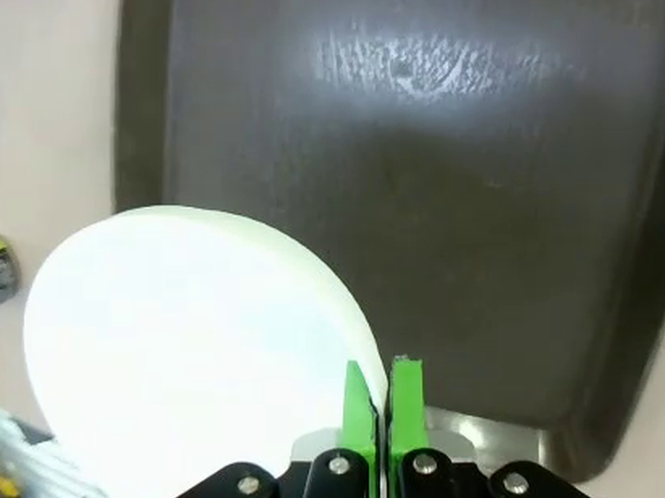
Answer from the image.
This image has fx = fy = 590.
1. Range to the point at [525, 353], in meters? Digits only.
0.289
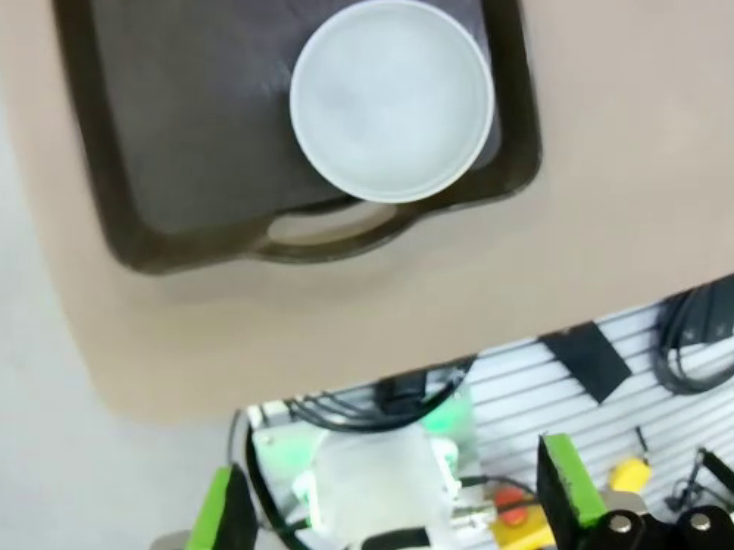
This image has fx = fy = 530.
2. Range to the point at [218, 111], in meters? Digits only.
0.307
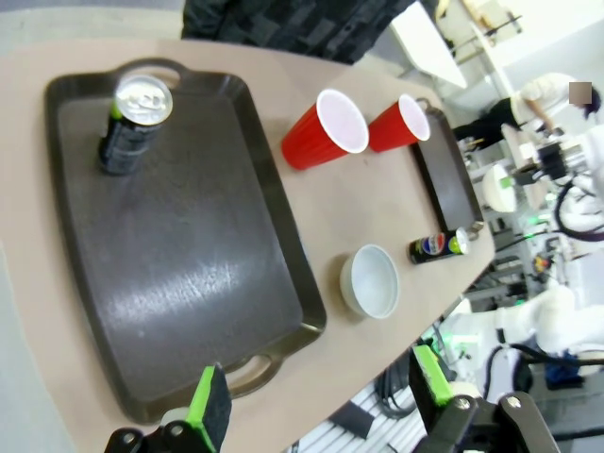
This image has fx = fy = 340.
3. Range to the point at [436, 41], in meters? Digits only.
1.229
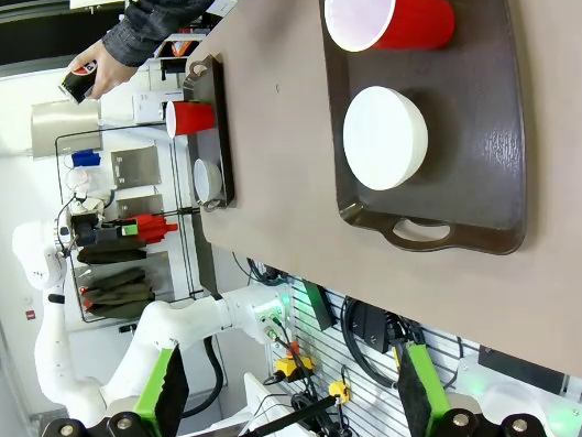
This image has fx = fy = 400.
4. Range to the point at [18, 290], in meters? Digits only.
3.787
